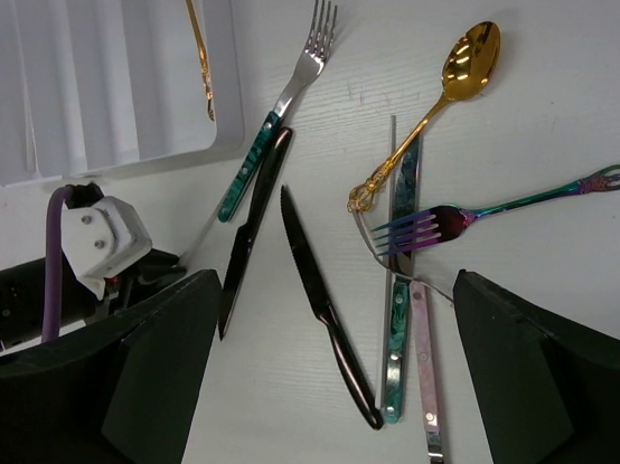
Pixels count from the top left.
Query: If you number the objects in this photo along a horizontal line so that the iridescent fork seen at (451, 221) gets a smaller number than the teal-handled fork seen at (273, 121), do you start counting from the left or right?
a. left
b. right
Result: b
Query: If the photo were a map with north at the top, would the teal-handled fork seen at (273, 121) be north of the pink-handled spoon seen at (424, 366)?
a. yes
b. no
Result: a
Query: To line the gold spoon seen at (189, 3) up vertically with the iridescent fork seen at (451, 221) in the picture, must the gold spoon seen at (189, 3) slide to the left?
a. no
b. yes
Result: a
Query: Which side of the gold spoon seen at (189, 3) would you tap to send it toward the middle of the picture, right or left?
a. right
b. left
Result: b
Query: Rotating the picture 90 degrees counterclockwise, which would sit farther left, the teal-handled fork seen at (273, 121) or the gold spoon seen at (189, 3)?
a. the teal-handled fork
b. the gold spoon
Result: b
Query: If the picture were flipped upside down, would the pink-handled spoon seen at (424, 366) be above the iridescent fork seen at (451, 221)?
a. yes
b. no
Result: a
